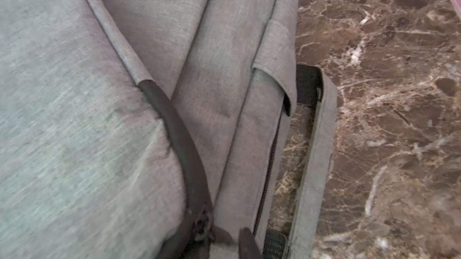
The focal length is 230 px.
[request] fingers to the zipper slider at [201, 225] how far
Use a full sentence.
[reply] The zipper slider at [201, 225] lies roughly 17 mm from the fingertips.
